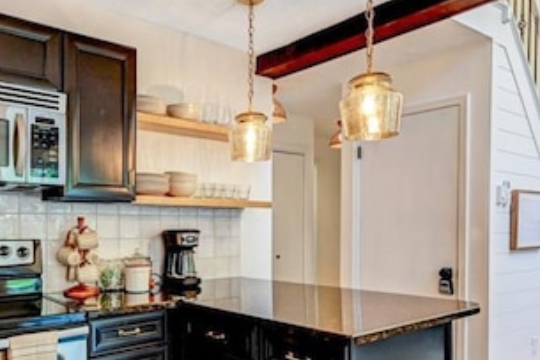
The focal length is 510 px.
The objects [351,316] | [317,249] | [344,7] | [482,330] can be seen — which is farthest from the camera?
[317,249]

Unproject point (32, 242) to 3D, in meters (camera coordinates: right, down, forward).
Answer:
(-1.17, 0.30, 2.33)

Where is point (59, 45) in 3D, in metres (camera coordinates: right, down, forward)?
(-1.00, -0.64, 2.30)

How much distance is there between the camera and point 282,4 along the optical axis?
9.51ft

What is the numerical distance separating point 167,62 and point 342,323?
6.66 feet

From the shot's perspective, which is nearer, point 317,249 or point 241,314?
point 241,314

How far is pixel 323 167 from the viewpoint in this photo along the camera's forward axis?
20.0ft

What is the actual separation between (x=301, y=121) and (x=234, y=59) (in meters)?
2.08

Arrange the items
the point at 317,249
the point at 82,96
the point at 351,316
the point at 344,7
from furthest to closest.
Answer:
the point at 317,249, the point at 344,7, the point at 82,96, the point at 351,316

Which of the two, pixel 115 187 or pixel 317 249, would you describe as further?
pixel 317 249

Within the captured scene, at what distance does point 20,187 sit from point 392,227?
278 centimetres

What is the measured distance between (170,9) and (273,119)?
1078mm

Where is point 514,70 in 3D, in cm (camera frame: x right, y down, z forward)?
(170, -77, 396)

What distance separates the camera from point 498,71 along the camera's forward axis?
3.75m

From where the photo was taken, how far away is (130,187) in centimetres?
256

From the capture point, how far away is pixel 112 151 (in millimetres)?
2498

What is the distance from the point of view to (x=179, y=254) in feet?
9.37

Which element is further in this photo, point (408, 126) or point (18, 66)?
point (408, 126)

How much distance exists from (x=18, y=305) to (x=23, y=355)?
0.39m

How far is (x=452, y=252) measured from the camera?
376 centimetres

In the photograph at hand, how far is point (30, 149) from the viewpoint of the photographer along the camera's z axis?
2.15 metres

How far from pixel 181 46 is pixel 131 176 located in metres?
1.07

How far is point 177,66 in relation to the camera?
3.21 m
